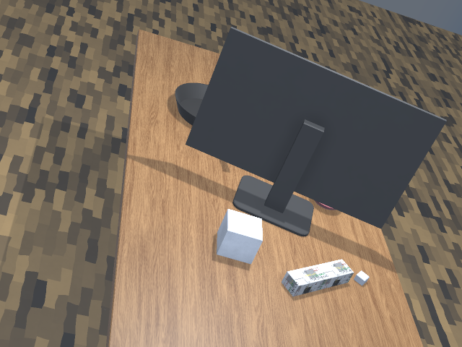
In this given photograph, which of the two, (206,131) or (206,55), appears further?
(206,55)

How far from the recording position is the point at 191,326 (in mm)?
1538

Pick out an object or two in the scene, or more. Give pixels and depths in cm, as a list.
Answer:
- block (361,277): 185.5 cm
- monitor (307,136): 185.2 cm

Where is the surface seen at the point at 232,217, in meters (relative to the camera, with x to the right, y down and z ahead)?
(0.004, 0.105, 1.764)

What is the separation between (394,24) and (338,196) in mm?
4651

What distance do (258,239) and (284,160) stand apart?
0.936 ft

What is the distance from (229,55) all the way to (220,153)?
279 millimetres

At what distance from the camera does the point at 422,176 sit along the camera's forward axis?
163.88 inches

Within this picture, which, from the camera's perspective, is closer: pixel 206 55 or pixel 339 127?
pixel 339 127

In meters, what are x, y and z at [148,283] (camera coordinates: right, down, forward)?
(-0.179, 0.239, 1.594)

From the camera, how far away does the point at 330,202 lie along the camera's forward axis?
196.3 centimetres

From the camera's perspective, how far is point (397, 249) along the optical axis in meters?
3.453

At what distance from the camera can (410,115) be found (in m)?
1.798

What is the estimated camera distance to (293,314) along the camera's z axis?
1.680 m

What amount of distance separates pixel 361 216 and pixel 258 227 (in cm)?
34.5

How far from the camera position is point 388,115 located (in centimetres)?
181.0

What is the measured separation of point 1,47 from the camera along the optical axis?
3.659 m

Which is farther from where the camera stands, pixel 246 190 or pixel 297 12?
pixel 297 12
